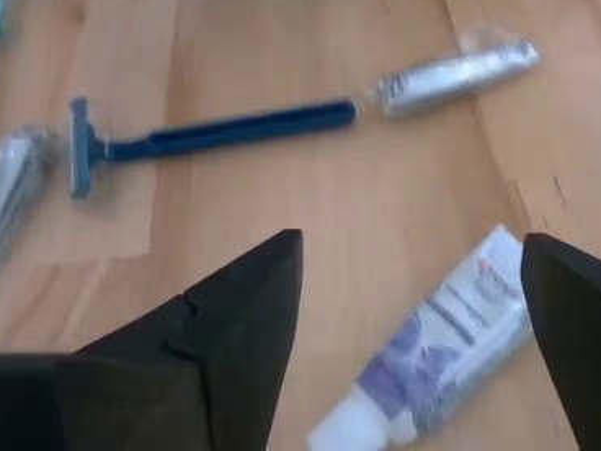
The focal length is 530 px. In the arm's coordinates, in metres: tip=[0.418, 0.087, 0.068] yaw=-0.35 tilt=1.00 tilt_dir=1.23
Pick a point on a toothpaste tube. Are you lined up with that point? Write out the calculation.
Toothpaste tube: at (466, 329)
Spot straight below the gripper: (410, 341)
Gap right in the image ≈ 0.018 m
Gap up in the image ≈ 0.006 m
Image right, in the arm's axes = (cos(yaw), sin(yaw)) = (cos(-0.35), sin(-0.35)) = (0.939, -0.343)
Image up, in the arm's axes = (-sin(yaw), cos(yaw)) = (0.343, 0.939)
Move = gap right × image right + gap up × image up = 0.018 × (0.939, -0.343) + 0.006 × (0.343, 0.939) = (0.019, -0.001) m
Target = tip + move = (0.418, 0.087) + (0.019, -0.001) = (0.437, 0.086) m
Length of the move = √(0.019² + (-0.001)²) = 0.019 m
Lined up (within 0.02 m)? 0.019 < 0.02, so yes
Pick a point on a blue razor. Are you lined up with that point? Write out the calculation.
Blue razor: at (332, 115)
Spot straight below the gripper: (410, 341)
Gap right in the image ≈ -0.028 m
Gap up in the image ≈ 0.097 m
Image right, in the arm's axes = (cos(yaw), sin(yaw)) = (cos(-0.35), sin(-0.35)) = (0.939, -0.343)
Image up, in the arm's axes = (-sin(yaw), cos(yaw)) = (0.343, 0.939)
Move = gap right × image right + gap up × image up = -0.028 × (0.939, -0.343) + 0.097 × (0.343, 0.939) = (0.007, 0.101) m
Target = tip + move = (0.418, 0.087) + (0.007, 0.101) = (0.425, 0.188) m
Length of the move = √(0.007² + 0.101²) = 0.101 m
Lined up (within 0.02 m)? 0.101 ≥ 0.02, so no
